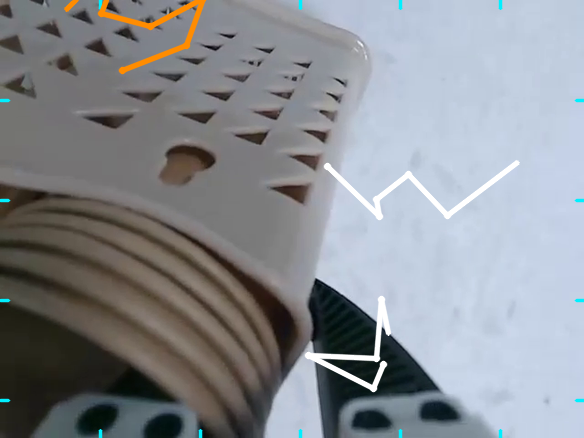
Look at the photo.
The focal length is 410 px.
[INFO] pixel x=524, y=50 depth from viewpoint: 24.2 cm
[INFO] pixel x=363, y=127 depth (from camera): 24.5 cm
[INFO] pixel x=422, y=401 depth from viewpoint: 7.9 cm
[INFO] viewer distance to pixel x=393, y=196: 25.4 cm
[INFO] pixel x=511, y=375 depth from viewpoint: 27.8 cm
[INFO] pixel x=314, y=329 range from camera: 10.8 cm
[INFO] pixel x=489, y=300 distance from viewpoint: 26.9 cm
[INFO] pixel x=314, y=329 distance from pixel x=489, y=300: 20.1 cm
